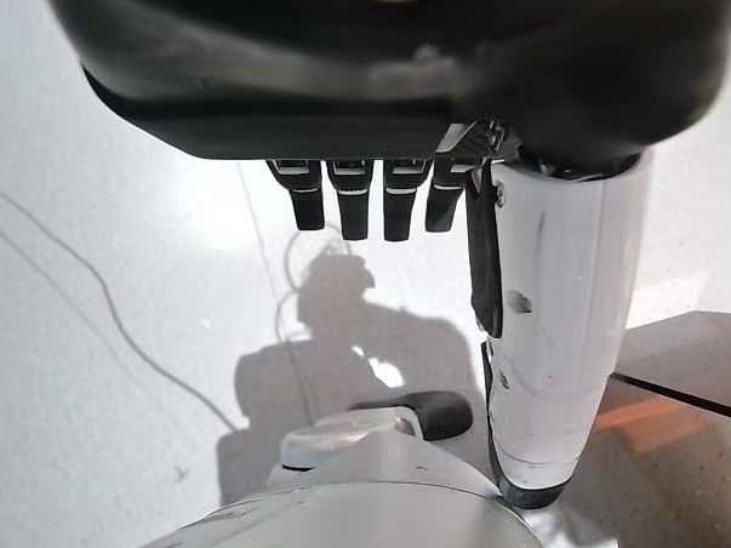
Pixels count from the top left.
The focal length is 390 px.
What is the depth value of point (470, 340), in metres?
0.537

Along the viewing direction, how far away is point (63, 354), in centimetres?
49.5

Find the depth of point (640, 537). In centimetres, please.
48.5

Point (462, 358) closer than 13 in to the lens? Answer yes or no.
no

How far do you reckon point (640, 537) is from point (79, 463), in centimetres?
68.5

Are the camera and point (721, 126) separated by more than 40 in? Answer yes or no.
no

